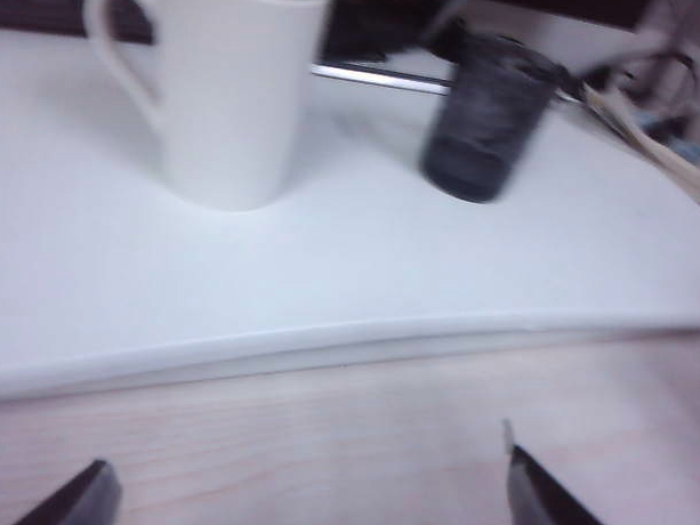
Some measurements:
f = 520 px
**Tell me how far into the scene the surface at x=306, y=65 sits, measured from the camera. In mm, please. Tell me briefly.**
In camera coordinates, the surface at x=306, y=65 has a depth of 263 mm.

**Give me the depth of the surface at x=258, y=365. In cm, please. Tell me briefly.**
From the lens, the surface at x=258, y=365 is about 27.8 cm away.

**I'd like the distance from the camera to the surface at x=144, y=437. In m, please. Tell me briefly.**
The estimated depth of the surface at x=144, y=437 from the camera is 0.251 m.

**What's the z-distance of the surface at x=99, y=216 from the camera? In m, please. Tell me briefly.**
Along the camera's viewing axis, the surface at x=99, y=216 is 0.275 m out.

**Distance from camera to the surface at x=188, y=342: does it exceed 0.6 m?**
No

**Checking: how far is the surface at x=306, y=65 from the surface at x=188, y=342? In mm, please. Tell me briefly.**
The estimated distance from the surface at x=188, y=342 to the surface at x=306, y=65 is 147 mm.

